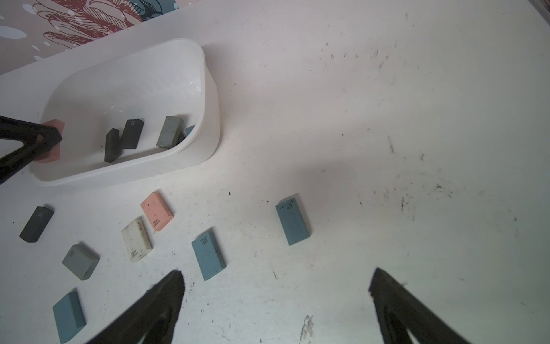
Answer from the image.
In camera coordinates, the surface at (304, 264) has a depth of 21 cm.
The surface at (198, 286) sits 22 cm from the camera.
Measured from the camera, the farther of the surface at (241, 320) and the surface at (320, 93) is the surface at (320, 93).
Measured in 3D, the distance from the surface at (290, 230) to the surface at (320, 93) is 18 cm.
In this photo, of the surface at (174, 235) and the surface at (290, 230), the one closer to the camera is the surface at (290, 230).
